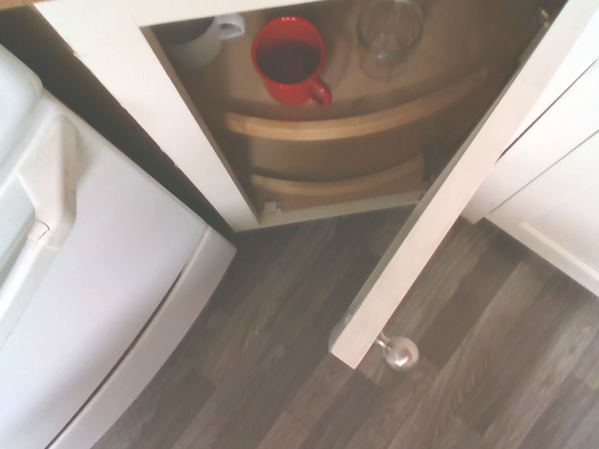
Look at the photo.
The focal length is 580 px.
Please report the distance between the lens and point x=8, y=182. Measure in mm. 464 millimetres
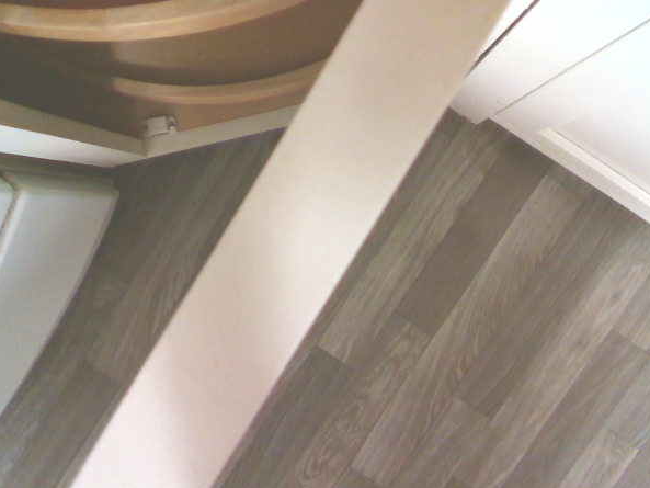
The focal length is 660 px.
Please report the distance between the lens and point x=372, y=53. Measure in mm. 102 millimetres
